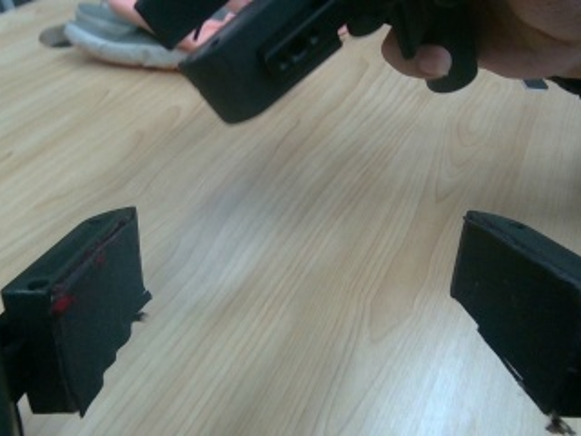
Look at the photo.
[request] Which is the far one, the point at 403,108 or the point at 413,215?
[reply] The point at 403,108
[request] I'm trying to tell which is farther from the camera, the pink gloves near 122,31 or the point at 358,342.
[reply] The pink gloves near 122,31
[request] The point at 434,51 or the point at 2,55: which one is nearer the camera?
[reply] The point at 434,51
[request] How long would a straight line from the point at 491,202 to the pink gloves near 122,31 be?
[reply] 34.2 cm
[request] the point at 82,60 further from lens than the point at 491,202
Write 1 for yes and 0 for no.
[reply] 1
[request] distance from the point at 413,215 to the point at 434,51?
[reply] 13.6 cm
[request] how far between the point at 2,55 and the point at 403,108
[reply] 38.0 cm
